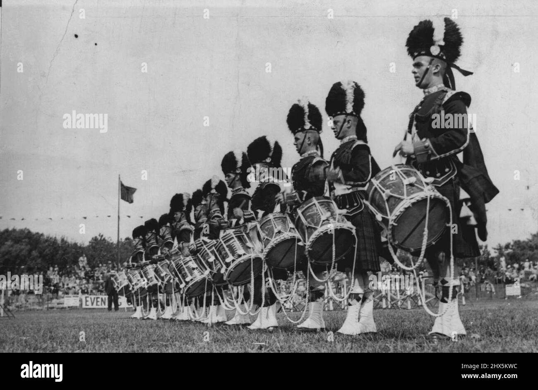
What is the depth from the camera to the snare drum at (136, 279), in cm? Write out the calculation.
Edge pixels: (129, 269), (137, 290)
Physical size across the view ≈ 39.8 cm
Apparent size = sqrt((137 - 129)^2 + (290 - 269)^2) = 22 px
Focal length ≈ 680 px
Depth = focal length * physical size / apparent size = 680 * 39.8 / 22 = 1230.2 cm
